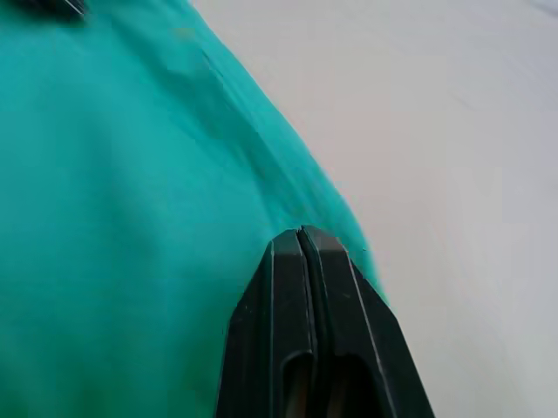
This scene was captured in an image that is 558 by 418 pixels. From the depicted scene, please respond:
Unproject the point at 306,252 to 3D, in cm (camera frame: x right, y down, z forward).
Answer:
(0.6, 1.0, 7.5)

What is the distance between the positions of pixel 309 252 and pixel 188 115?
3.78 inches

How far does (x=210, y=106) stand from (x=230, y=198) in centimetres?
4.7

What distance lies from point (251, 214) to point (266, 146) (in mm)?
30

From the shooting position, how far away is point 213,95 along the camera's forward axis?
14.7 centimetres

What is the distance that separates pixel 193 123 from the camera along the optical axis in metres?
0.141

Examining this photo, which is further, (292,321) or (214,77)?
(214,77)

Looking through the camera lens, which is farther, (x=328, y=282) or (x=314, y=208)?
(x=314, y=208)

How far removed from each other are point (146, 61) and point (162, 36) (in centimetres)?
1.8

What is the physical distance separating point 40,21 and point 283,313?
195 millimetres

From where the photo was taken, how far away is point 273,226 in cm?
11.5

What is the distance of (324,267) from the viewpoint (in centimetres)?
6.9

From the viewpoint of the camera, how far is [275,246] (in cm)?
7.7

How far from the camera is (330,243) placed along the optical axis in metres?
0.077

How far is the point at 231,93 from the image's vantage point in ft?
0.484

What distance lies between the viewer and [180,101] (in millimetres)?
148

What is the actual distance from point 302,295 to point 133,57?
152 millimetres

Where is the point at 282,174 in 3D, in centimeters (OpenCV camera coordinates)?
(0.1, -1.2, 12.6)

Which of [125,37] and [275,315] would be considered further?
[125,37]

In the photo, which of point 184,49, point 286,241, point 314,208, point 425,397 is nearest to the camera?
point 425,397

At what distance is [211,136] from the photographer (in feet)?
0.450

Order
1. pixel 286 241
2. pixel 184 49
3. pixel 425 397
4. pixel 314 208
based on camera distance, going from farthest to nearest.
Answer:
1. pixel 184 49
2. pixel 314 208
3. pixel 286 241
4. pixel 425 397

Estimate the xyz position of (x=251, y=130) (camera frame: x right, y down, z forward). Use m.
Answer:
(-0.011, -0.031, 0.136)
